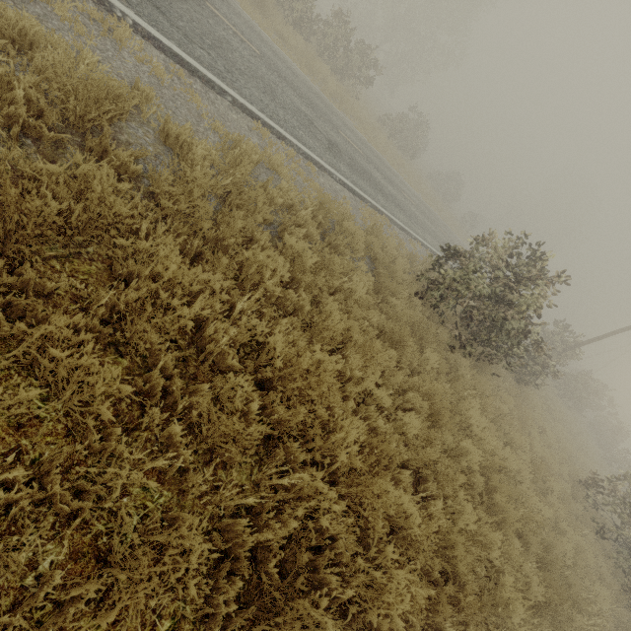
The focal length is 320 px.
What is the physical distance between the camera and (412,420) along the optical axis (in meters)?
5.23

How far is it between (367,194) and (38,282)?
10.4m

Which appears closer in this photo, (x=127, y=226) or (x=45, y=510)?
(x=45, y=510)

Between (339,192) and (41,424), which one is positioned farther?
(339,192)

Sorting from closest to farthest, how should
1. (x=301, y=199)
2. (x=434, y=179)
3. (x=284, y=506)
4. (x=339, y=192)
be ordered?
(x=284, y=506)
(x=301, y=199)
(x=339, y=192)
(x=434, y=179)

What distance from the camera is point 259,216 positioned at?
4.51m

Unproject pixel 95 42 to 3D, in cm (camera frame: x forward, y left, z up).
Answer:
(430, 301, 372)

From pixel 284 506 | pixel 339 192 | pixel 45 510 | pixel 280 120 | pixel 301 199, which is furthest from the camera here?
pixel 339 192

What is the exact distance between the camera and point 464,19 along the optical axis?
32281mm

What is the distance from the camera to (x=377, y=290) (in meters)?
7.75

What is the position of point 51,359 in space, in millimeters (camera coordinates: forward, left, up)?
(2334, 1951, -325)

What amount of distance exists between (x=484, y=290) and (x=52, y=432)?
8.83 metres

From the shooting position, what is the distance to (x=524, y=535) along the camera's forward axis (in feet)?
20.9

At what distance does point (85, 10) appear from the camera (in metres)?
4.46

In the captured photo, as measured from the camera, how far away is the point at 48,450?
2.13 metres

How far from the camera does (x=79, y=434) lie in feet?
7.55

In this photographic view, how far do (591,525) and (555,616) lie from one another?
679 cm

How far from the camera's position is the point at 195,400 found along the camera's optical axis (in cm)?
282

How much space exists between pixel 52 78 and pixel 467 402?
27.9ft

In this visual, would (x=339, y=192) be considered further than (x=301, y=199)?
Yes

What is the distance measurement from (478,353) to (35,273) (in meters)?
11.2
